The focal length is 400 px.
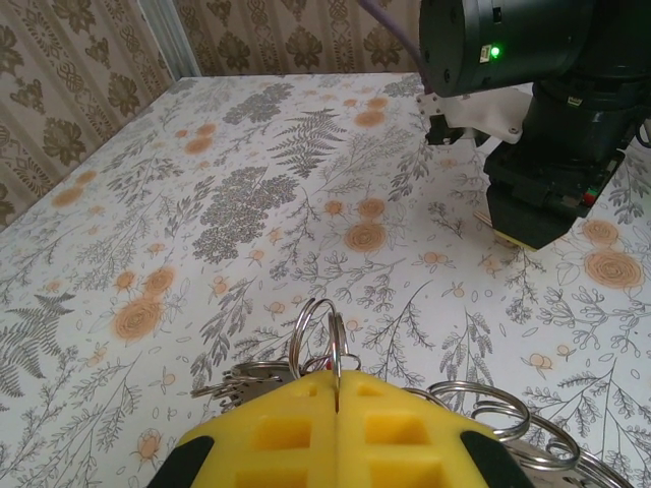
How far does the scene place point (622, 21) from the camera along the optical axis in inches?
7.07

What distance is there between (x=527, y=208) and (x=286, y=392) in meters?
0.25

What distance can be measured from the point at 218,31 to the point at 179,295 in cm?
55.8

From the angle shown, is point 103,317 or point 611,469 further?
point 103,317

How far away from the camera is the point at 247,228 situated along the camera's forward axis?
1.358ft

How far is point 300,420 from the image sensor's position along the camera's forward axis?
71 mm

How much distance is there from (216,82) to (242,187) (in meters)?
0.33

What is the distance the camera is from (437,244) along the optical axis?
1.170 feet

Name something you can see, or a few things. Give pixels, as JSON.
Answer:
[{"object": "keyring", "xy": [334, 340]}]

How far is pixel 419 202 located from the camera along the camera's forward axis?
39.8 cm

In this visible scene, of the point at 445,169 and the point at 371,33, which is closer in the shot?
the point at 445,169

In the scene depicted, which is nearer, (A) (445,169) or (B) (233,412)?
(B) (233,412)

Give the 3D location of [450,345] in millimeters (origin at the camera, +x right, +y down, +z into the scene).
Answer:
(88, 73, 289)

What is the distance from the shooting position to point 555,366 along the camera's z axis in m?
0.27

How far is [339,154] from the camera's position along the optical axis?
480 mm

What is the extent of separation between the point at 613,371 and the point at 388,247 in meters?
0.19

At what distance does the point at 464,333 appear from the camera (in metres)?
0.29

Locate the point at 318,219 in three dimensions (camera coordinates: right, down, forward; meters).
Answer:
(-0.010, -0.026, 0.406)
